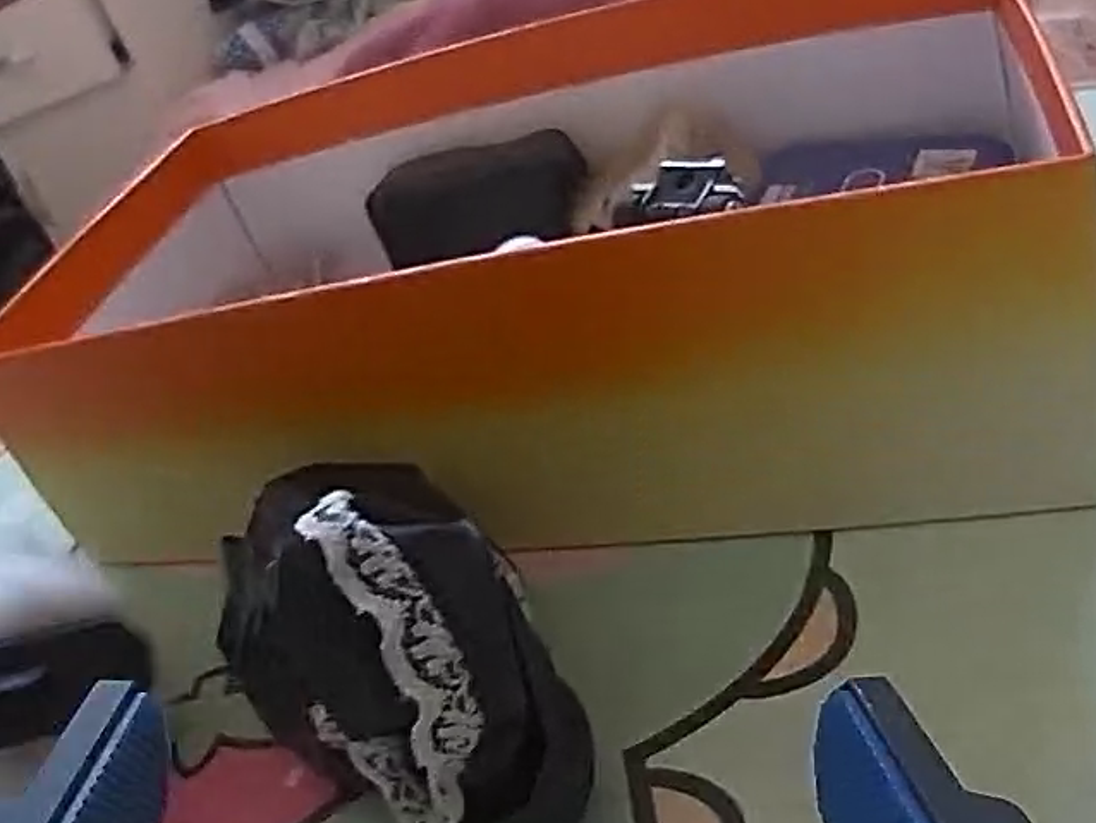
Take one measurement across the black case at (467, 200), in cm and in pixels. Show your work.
Real size ≈ 6.3 cm
Edges: (369, 221), (590, 175)
Size in the image = √((590 − 369)² + (221 − 175)²) = 226 px
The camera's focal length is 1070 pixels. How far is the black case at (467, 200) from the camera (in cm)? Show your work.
Depth = focal length × real size / size in the image = 1070 × 6.3 / 226 = 29.8 cm
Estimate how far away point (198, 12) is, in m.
1.443
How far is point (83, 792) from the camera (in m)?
0.091
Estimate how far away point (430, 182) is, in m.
0.283
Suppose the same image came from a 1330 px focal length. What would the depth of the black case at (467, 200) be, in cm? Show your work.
Depth = focal length × real size / size in the image = 1330 × 6.3 / 226 = 37.1 cm
